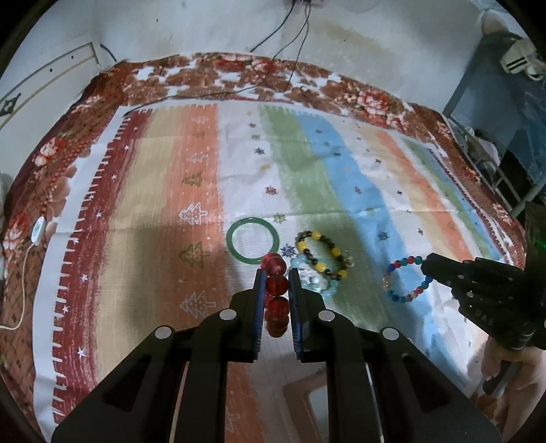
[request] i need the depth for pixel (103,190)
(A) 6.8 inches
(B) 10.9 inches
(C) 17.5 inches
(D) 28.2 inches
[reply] (B)
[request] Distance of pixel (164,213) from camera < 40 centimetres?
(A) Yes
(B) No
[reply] (A)
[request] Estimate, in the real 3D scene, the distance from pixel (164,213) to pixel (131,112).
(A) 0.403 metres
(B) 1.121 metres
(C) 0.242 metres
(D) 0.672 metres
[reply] (A)
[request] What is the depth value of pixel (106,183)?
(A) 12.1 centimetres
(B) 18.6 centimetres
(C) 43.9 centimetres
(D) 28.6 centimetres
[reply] (D)
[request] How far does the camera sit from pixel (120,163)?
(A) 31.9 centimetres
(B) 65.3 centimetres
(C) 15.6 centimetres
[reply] (A)
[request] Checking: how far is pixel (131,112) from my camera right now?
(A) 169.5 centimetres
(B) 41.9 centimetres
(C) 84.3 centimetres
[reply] (B)
